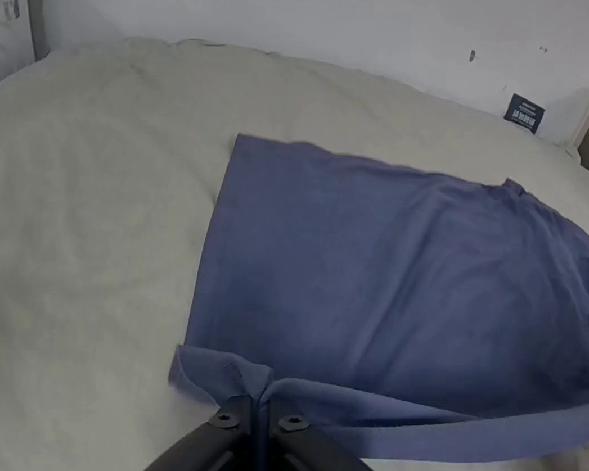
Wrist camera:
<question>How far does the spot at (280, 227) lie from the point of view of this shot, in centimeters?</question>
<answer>The spot at (280, 227) sits about 32.5 cm away.</answer>
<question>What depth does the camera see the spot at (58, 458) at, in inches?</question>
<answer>Around 5.4 in.</answer>
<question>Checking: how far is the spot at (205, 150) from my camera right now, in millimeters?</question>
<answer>400 mm from the camera.</answer>
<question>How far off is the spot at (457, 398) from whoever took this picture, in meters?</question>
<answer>Roughly 0.227 m.</answer>
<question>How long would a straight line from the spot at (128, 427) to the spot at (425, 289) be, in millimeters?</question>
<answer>Roughly 287 mm in a straight line.</answer>
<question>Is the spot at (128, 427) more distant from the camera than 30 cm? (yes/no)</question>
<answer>no</answer>
